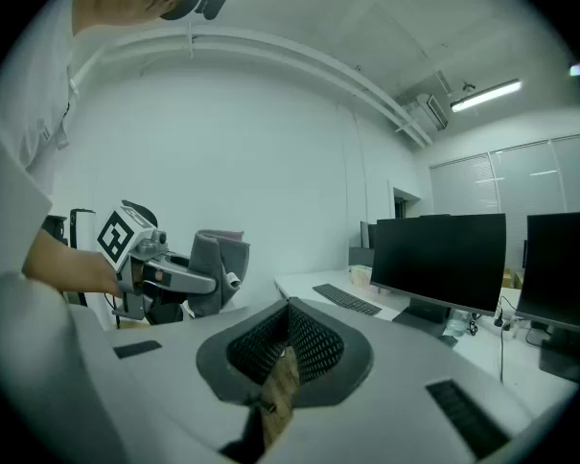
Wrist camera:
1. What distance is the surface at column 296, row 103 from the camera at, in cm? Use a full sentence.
Measured from the camera, the surface at column 296, row 103 is 126.5cm away.
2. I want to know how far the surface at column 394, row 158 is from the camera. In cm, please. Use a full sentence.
The estimated depth of the surface at column 394, row 158 from the camera is 189.6cm.
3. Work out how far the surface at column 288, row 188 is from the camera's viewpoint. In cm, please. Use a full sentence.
From the viewpoint of this photo, the surface at column 288, row 188 is 122.8cm away.
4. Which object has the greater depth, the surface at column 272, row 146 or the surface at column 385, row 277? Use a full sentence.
Seen from the camera, of the surface at column 272, row 146 and the surface at column 385, row 277 the further one is the surface at column 272, row 146.
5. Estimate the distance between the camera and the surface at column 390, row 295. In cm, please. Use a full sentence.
The z-distance from the camera to the surface at column 390, row 295 is 72.7cm.
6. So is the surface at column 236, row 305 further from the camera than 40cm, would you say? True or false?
true
